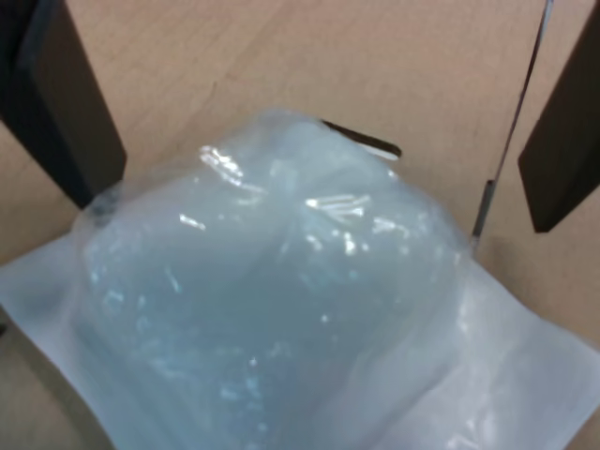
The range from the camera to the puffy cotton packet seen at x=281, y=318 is 0.095 m.
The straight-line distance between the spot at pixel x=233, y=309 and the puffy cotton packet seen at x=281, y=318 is 0.008 m.
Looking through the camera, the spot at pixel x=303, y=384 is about 0.093 m away.
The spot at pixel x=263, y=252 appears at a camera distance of 0.099 m.
